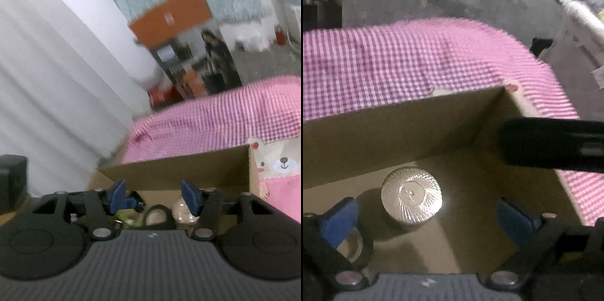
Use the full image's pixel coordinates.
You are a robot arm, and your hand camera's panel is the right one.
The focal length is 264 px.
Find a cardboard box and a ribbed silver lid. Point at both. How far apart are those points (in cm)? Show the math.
Cardboard box: at (326, 153), depth ≈ 22.9 cm
Ribbed silver lid: at (412, 199), depth ≈ 23.9 cm
Offset across the image ≈ 8.9 cm
Depth offset = 23.9 - 22.9 = 1.0 cm
Straight-line distance = √(offset across the image² + depth offset²) = √(8.9² + 1.0²) = 9.0 cm
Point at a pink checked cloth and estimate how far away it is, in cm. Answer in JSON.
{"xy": [372, 69], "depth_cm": 37.5}
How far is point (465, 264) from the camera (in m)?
0.262
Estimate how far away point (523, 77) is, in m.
0.431
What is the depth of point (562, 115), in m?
0.413
